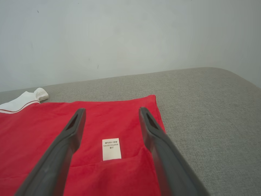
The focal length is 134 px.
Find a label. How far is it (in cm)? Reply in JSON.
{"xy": [111, 149], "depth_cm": 19.5}
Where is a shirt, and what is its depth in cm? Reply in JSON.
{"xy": [37, 127], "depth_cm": 26.0}
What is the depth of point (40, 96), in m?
0.348
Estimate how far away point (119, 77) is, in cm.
44.0
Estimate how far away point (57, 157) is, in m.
0.066
